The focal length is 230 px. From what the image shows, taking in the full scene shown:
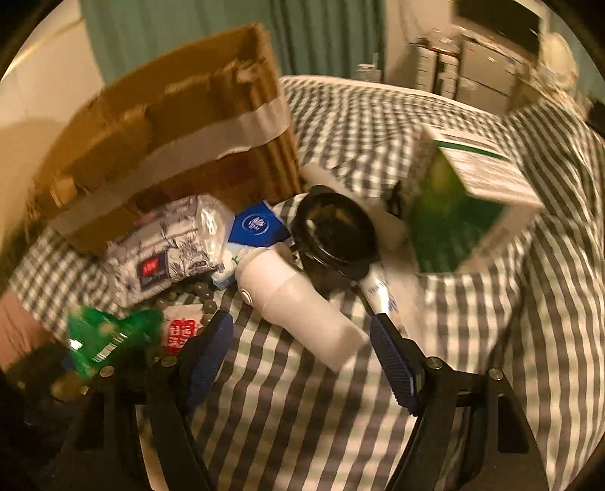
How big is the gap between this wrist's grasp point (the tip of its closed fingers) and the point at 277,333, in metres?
0.04

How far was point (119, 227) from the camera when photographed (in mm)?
174

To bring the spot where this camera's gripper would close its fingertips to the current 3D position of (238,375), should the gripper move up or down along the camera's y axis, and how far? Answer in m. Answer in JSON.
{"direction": "down", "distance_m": 0.052}

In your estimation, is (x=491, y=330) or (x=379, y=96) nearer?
(x=491, y=330)

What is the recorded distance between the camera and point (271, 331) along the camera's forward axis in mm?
164

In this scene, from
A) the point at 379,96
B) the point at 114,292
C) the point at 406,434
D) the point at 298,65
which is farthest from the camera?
the point at 298,65

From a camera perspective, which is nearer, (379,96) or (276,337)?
(276,337)

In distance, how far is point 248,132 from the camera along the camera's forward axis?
144 millimetres

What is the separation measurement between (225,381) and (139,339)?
0.227ft

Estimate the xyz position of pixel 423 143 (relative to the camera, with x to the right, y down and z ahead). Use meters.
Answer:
(0.084, -0.076, 0.134)

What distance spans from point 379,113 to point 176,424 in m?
0.40

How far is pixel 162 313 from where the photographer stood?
17.9 cm

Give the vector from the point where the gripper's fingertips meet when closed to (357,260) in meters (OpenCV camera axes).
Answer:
(0.033, -0.032, 0.014)

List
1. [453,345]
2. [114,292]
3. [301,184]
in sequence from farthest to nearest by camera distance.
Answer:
[301,184], [114,292], [453,345]

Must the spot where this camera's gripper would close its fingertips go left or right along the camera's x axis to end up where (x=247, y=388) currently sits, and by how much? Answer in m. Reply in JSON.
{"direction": "left", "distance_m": 0.040}

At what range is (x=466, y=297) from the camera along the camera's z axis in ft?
0.50

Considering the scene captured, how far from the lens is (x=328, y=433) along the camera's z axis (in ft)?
0.38

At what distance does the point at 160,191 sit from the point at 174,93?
8.8 centimetres

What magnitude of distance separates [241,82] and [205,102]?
0.083ft

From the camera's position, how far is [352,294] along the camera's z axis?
0.17 m

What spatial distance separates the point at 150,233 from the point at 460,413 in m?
0.28

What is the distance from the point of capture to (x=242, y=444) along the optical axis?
0.383 feet

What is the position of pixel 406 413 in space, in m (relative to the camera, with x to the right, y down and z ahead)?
(0.069, 0.106, 0.117)

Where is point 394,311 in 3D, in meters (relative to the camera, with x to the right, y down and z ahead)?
(0.066, 0.042, 0.155)

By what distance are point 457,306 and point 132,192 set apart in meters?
0.27

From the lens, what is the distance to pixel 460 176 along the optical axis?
0.325 feet

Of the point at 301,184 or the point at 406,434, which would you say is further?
the point at 301,184
